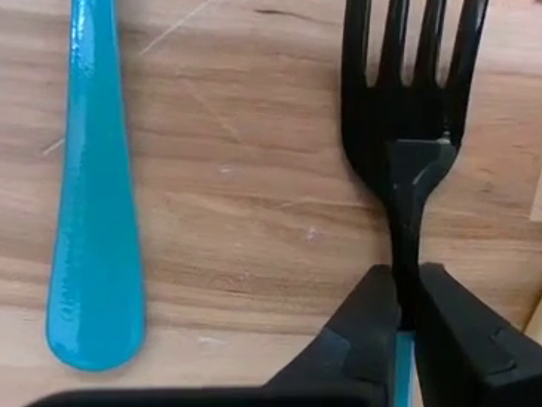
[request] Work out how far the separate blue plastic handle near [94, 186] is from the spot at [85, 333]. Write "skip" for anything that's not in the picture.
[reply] roughly 1.3 inches
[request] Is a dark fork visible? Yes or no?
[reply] yes
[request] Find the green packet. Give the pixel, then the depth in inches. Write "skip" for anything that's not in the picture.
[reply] skip
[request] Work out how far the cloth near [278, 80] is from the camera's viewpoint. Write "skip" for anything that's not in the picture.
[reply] skip
